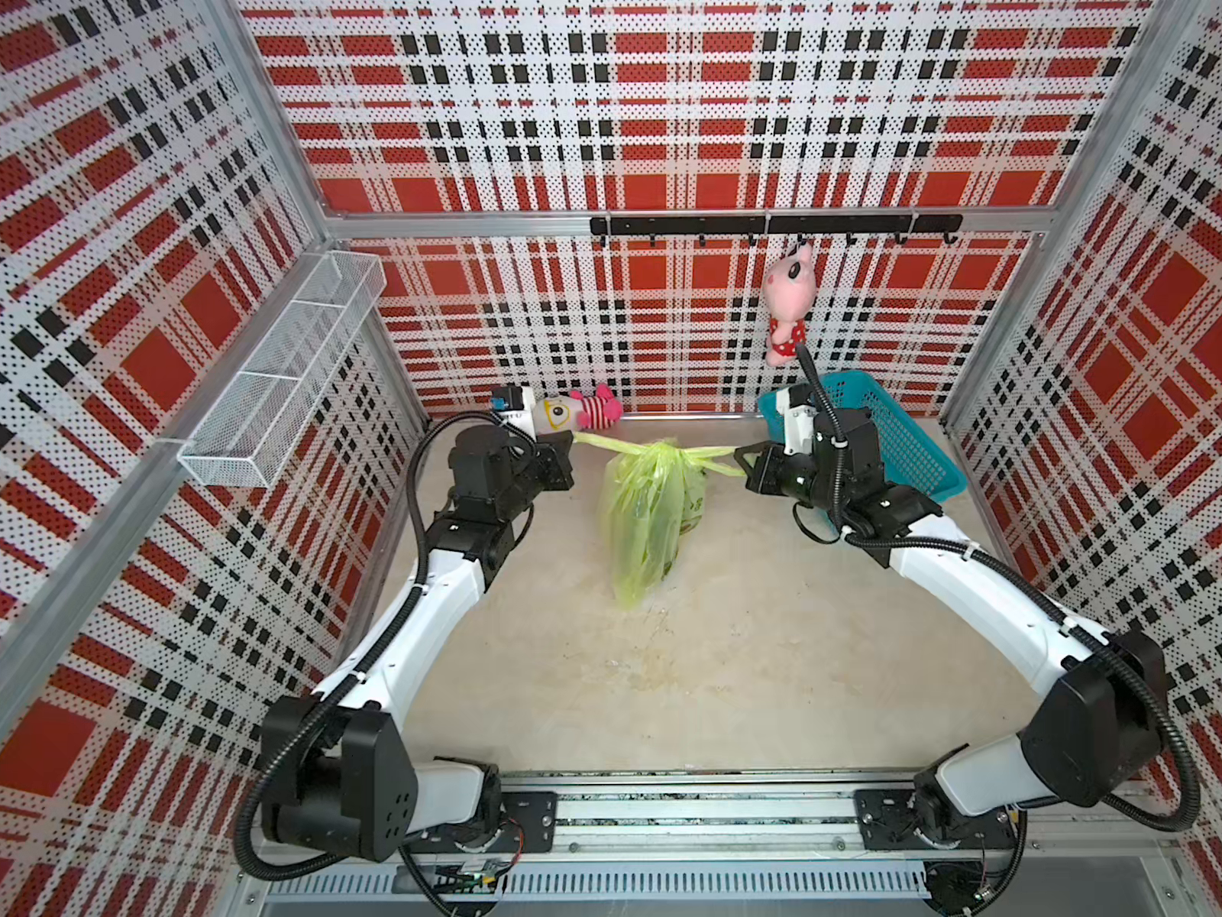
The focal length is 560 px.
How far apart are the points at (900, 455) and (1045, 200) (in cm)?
47.9
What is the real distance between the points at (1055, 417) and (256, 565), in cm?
126.9
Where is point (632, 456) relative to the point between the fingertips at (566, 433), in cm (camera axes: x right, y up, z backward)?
9.6, -3.3, -0.6
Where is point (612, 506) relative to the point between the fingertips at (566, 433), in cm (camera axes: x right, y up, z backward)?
6.5, -10.7, -3.1
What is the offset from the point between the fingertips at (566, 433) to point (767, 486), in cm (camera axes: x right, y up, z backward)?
27.3, -7.4, 9.6
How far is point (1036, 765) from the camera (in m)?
0.474
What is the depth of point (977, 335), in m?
1.109
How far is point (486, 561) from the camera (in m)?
0.592
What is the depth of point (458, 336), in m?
1.113
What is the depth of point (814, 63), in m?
0.764
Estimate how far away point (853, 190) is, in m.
0.894
